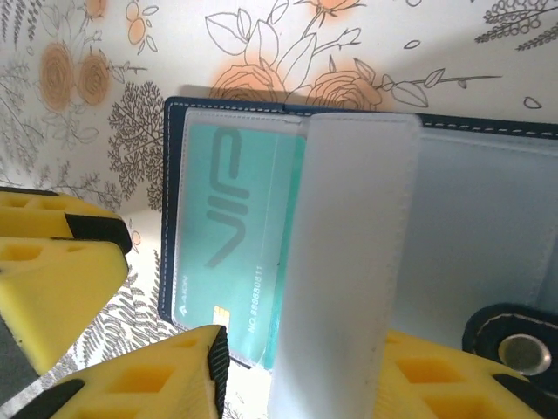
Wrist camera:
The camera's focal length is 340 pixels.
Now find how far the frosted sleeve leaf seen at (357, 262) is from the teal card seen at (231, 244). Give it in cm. About 7.1 centimeters
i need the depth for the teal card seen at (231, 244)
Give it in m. About 0.130 meters
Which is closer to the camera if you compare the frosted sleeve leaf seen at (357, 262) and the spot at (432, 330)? The frosted sleeve leaf seen at (357, 262)
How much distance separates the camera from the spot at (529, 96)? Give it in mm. About 87 millimeters
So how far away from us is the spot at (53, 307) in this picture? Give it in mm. About 99 millimeters
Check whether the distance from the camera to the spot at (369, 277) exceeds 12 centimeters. No
